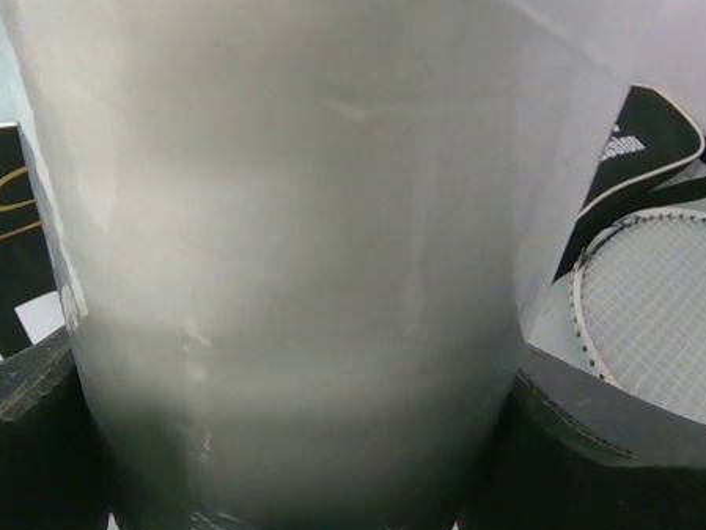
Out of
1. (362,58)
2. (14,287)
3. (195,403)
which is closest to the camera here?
(362,58)

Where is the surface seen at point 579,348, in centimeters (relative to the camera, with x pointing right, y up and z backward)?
(14.7, -5.4, -46.7)

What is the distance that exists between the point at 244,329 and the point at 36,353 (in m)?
0.053

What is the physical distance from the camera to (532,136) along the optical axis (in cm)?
6.2

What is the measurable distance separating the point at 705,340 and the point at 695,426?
47.4 cm

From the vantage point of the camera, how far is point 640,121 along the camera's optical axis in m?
0.601

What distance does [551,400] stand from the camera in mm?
89

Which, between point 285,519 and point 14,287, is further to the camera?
point 14,287

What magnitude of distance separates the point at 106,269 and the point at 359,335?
27 millimetres

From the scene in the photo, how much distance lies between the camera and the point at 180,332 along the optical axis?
2.70 inches

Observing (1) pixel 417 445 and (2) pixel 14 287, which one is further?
(2) pixel 14 287

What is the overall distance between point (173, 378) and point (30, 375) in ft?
0.107

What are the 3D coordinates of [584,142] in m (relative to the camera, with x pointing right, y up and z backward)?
(0.023, 0.012, -0.069)

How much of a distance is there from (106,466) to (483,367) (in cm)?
6.3

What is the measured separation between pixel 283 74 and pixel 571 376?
0.066 m

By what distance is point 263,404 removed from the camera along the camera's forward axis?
73 mm

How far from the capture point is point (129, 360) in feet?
0.248

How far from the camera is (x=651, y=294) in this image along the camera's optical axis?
20.36 inches

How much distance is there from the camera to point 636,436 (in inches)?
2.92

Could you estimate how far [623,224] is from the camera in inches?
21.71

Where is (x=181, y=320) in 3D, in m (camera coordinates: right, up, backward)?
(-0.017, -0.006, -0.067)

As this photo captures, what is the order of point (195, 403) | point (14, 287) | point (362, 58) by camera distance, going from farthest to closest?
point (14, 287), point (195, 403), point (362, 58)
